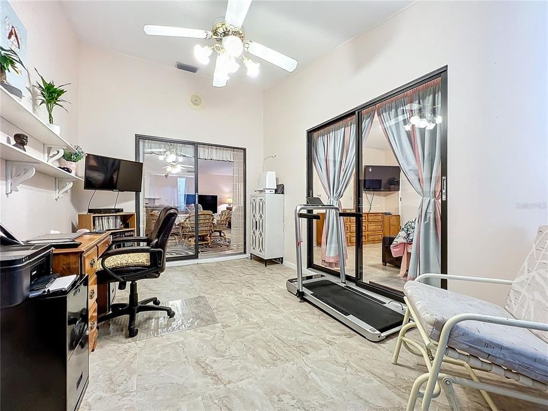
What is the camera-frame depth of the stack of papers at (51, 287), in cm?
124.0
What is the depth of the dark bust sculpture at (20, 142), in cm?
156.7
